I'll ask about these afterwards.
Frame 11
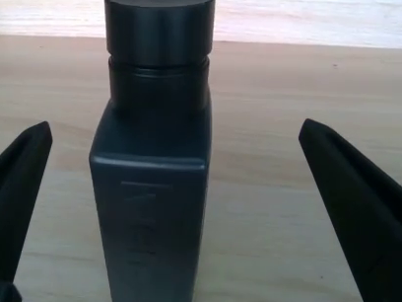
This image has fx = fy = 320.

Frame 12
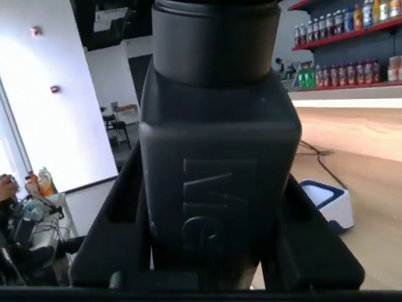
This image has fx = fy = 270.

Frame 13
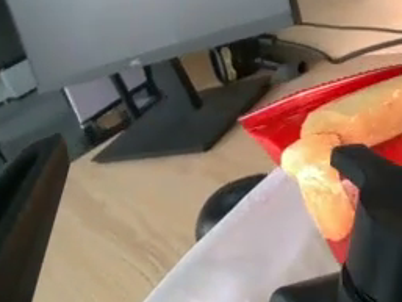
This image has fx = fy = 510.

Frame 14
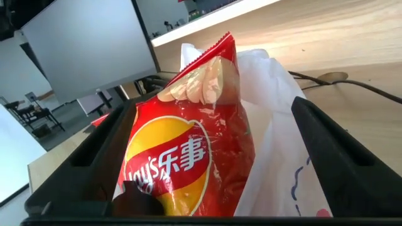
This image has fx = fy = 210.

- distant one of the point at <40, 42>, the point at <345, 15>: The point at <40, 42>.
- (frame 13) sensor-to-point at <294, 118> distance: 20.1cm.
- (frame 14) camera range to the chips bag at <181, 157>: 14.2cm.
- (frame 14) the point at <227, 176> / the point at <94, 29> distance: 57.1cm.
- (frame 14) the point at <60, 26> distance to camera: 58.4cm.
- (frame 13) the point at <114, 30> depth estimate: 68.7cm.
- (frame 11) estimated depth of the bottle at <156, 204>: 9.1cm.
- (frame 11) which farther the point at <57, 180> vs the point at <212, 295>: The point at <57, 180>.
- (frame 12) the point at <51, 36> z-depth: 306.0cm.
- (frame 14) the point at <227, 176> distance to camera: 14.0cm.
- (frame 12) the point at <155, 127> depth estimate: 6.0cm.
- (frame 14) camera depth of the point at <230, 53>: 16.2cm.
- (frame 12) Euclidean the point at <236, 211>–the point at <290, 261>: 1.9cm.
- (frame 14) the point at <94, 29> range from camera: 54.2cm.
